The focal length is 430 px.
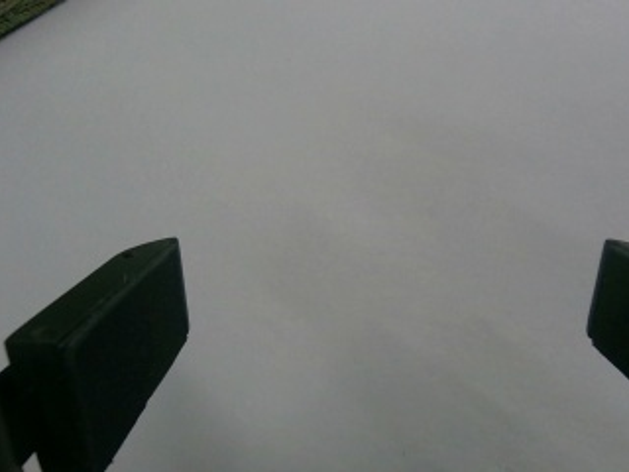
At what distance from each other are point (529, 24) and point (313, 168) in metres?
0.16

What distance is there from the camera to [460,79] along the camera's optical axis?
23.2 centimetres

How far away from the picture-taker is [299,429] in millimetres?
163

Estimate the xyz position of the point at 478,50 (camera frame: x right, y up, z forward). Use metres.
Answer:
(0.095, 0.108, 0.240)

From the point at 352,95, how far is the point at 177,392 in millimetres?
175

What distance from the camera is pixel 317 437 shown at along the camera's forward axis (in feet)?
0.53

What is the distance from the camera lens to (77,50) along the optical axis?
12.37 inches

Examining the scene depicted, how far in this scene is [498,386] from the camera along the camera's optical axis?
15.5cm

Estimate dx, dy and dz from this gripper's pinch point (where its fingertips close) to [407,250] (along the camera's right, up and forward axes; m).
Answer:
(0.025, 0.000, 0.078)

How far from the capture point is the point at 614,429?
14.1 centimetres

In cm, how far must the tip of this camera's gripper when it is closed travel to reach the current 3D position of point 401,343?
7.2

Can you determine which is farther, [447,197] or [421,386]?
[447,197]

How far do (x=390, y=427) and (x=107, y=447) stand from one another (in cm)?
11.4

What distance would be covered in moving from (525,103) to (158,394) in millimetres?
224

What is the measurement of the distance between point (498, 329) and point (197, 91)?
0.717ft

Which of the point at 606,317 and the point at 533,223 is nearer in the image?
the point at 606,317

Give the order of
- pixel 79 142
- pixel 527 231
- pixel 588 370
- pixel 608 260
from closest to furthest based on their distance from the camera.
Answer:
pixel 608 260, pixel 588 370, pixel 527 231, pixel 79 142

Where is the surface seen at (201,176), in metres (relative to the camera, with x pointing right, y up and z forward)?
(-0.060, 0.032, 0.235)

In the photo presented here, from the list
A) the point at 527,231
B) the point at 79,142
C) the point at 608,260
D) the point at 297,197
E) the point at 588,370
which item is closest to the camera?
the point at 608,260

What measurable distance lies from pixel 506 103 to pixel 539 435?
160 millimetres

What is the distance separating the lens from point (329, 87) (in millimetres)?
249

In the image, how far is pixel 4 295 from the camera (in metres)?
0.22

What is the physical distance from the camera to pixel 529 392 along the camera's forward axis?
152 mm

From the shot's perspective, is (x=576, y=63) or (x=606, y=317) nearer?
(x=606, y=317)

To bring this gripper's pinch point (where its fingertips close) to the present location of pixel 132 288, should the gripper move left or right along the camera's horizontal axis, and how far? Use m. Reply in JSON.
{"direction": "left", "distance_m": 0.048}

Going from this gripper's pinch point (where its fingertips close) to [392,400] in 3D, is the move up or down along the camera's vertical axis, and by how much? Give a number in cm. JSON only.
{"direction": "down", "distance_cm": 5.6}

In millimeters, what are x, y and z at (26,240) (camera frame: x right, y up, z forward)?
(-152, -3, 237)
